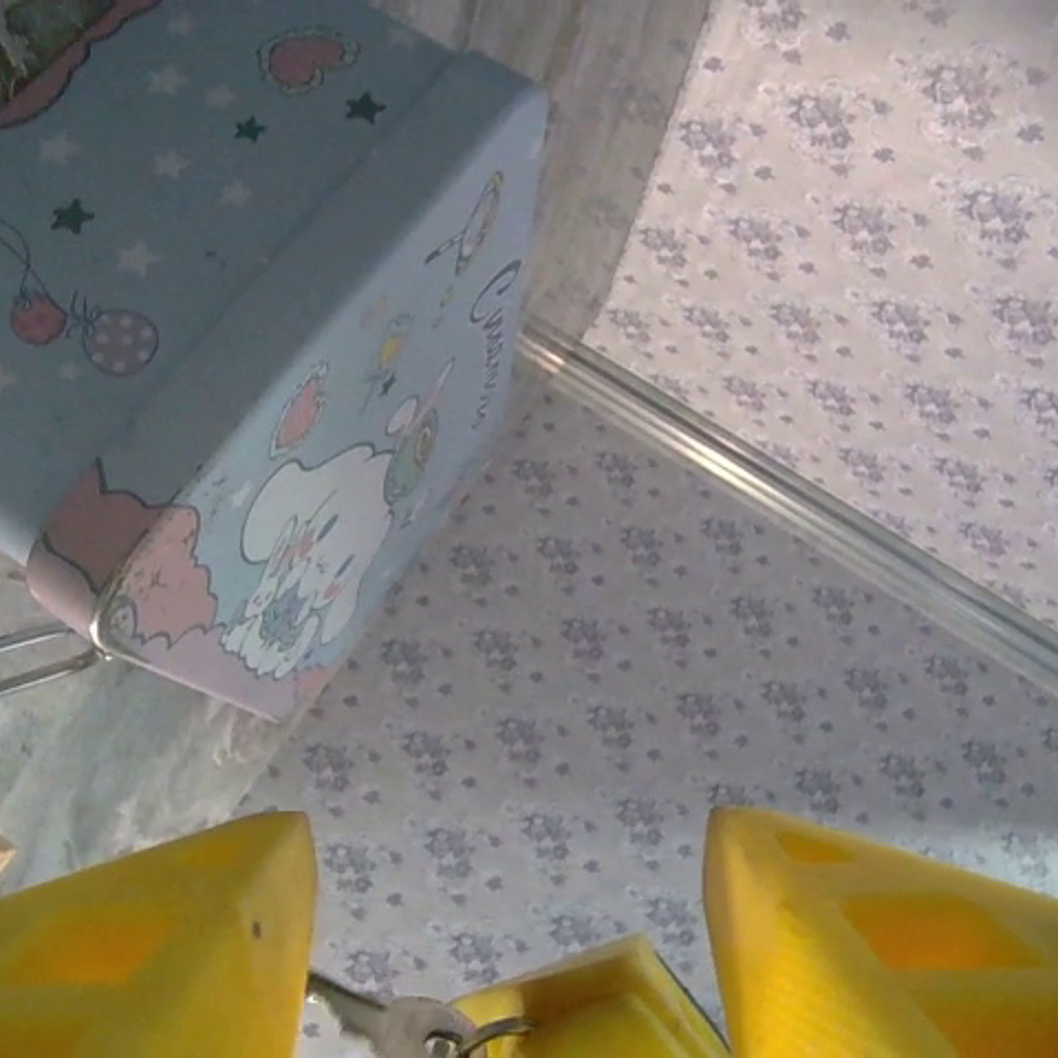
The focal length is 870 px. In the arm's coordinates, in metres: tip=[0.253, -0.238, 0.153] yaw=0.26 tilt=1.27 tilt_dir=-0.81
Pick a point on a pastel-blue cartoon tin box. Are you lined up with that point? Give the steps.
Pastel-blue cartoon tin box: at (219, 289)
Where the gripper would land if lowered vertically: left of the image
Error right in the image ~ 0.042 m
Error up in the image ~ -0.036 m
Image right, in the arm's axes = (cos(yaw), sin(yaw)) = (cos(0.26), sin(0.26)) = (0.966, 0.257)
Image up, in the arm's axes = (-sin(yaw), cos(yaw)) = (-0.257, 0.966)
Move = error right * image right + error up * image up = 0.042 * (0.966, 0.257) + (-0.036) * (-0.257, 0.966) = (0.050, -0.024) m
Goal = tip + move = (0.253, -0.238) + (0.050, -0.024) = (0.303, -0.262) m
Length of the move = sqrt(0.050**2 + (-0.024)**2) = 0.055 m
Lined up (within 0.02 m)? 0.055 >= 0.02, so no
